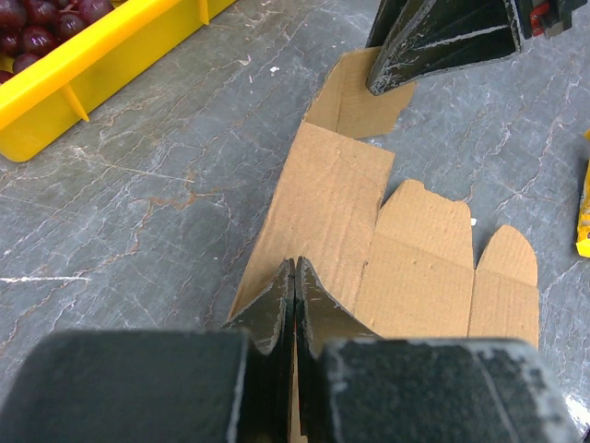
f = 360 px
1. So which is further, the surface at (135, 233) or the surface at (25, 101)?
The surface at (135, 233).
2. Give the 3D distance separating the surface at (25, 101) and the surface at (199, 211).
4.3 inches.
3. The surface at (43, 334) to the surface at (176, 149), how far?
5.5 inches.
